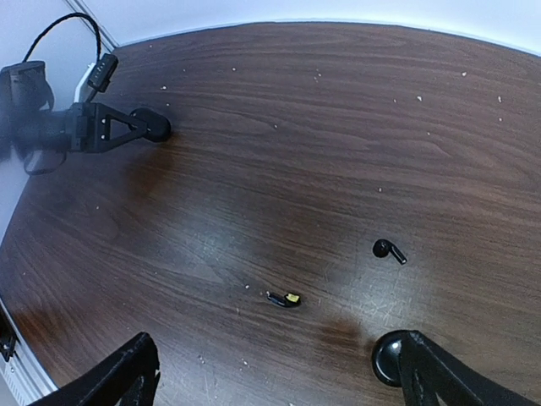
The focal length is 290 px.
Between the desk at pixel (337, 126) and the tiny earbud at pixel (386, 249), how far is it, in cm? Just the number.
15.3
Between the spot at (439, 365) and the spot at (337, 175), how far is it, in cm? Just the number.
24.1
Between the spot at (339, 29) and the spot at (346, 370), how far is it, in cm? Just the number.
46.3
Between the spot at (131, 353) and the spot at (112, 320), how far is it, in cm? Just the number.
29.3
Please report the distance between the lens and the desk at pixel (337, 126). I need it in cm. Just the number.
31.8
For this image, determine the depth of the spot at (112, 320). I need it in cm. Just the number.
29.9
